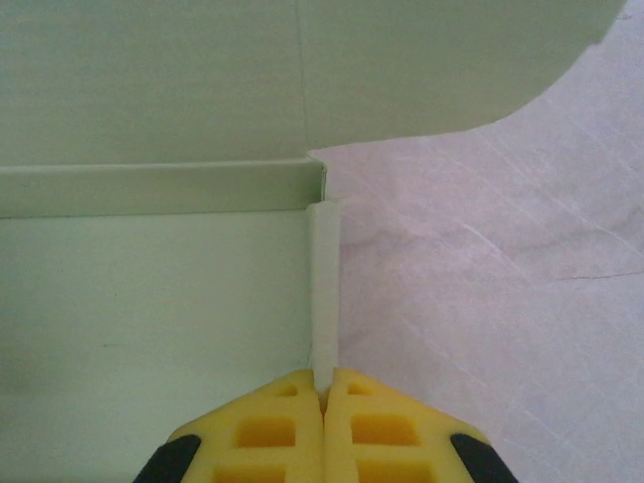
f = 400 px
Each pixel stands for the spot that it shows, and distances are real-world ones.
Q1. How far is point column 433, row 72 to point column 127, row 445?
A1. Around 148 mm.

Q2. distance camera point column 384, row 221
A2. It's about 120 mm away.

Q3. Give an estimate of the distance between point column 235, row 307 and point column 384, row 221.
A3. About 52 mm, straight-line.

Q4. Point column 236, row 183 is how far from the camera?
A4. Close to 115 mm.

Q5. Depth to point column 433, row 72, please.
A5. Close to 119 mm.

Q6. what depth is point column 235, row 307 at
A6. Maybe 120 mm.

